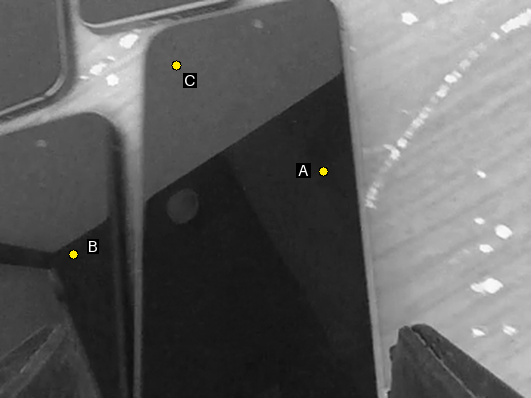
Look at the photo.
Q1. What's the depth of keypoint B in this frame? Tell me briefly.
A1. Approximately 7.3 inches.

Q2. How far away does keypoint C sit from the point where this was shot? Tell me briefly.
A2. Around 7.6 inches.

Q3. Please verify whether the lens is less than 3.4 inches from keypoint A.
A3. No.

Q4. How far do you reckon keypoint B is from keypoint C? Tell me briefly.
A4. Looks like 2.8 inches.

